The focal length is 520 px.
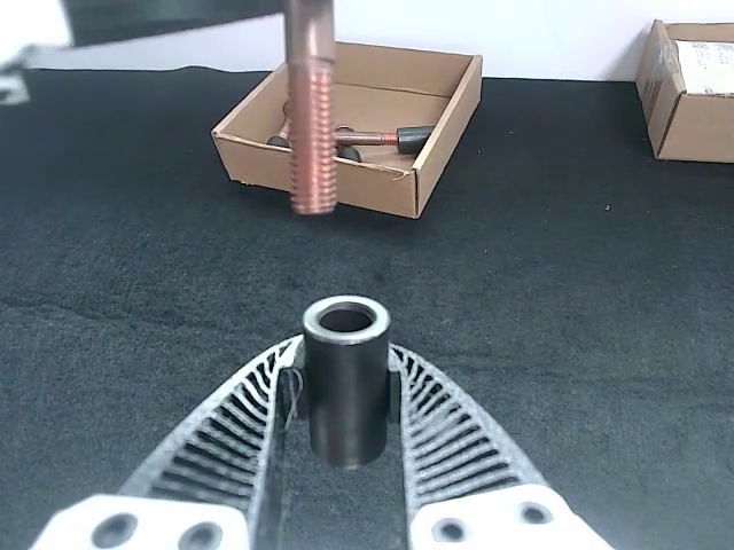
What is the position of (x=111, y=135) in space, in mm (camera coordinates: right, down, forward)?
(-235, -122, 455)

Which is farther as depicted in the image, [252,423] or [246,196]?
[246,196]

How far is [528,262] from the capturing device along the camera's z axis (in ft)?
1.022

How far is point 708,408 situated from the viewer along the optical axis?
0.239 metres

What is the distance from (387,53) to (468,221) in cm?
18.4

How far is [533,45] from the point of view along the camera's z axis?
0.432 m

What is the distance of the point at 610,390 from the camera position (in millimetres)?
251

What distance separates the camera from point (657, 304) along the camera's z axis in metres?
0.281

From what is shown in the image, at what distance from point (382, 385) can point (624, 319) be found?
20.4cm

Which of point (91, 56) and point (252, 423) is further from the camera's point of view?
point (91, 56)

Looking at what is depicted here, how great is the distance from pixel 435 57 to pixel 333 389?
369mm

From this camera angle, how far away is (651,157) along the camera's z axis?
367 millimetres

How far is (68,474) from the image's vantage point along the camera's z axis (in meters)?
0.247

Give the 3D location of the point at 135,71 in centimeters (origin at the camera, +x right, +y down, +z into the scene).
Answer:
(-25.3, -21.2, 53.9)

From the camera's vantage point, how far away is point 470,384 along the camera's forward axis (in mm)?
261

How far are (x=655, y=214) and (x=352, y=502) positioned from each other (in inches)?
9.93

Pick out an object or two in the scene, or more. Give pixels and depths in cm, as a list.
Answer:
- sleeve (345,391): 11.6 cm

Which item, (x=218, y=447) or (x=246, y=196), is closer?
(x=218, y=447)
